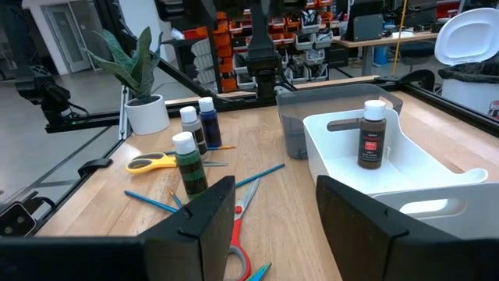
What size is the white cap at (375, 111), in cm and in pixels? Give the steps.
Physical size ≈ 2.8 cm
Edges: (375, 100), (375, 120)
Size in the image = 120 − 100 = 20 px
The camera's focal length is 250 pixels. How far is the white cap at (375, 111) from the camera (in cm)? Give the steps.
Distance from the camera = focal length × physical size / size in the image = 250 × 2.8 / 20 = 35.0 cm
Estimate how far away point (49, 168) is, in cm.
238.0
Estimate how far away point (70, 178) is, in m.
2.179
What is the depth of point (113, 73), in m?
0.557
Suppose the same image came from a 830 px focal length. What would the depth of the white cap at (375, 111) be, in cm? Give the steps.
Distance from the camera = focal length × physical size / size in the image = 830 × 2.8 / 20 = 116.2 cm
